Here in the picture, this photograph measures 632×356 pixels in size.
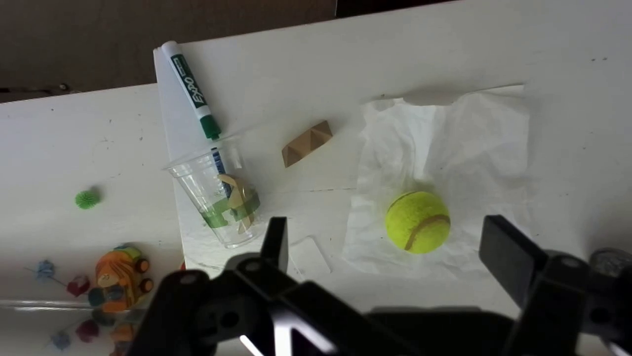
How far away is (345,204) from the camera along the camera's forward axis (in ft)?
1.353

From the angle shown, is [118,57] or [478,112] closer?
[478,112]

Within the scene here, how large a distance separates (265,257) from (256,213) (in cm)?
30.4

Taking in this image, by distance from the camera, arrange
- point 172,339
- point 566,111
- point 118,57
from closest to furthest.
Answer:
point 172,339
point 566,111
point 118,57

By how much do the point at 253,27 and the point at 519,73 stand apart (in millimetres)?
1317

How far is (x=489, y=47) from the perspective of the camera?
1.162ft

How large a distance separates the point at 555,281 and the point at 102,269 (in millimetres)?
780

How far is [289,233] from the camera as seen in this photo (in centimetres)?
43.3

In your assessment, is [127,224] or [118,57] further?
[118,57]

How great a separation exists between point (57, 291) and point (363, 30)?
85.1cm

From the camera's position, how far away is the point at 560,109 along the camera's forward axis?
34.9 cm

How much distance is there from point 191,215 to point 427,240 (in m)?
0.289

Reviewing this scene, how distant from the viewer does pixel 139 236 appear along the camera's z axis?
2.390ft

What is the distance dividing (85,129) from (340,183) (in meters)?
0.580

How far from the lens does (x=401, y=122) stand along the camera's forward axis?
1.213 feet

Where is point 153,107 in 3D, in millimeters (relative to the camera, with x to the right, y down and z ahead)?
(-308, -136, 673)

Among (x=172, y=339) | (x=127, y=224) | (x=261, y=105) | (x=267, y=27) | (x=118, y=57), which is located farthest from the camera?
(x=118, y=57)

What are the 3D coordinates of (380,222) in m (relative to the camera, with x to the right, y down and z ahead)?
(0.068, 0.046, 0.398)

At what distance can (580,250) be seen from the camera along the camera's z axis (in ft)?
1.205

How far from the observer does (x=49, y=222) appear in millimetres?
771

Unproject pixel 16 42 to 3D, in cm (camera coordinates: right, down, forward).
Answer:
(-143.0, -65.0, 171.0)

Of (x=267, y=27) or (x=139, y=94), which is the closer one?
(x=139, y=94)

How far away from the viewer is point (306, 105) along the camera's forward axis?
404 millimetres
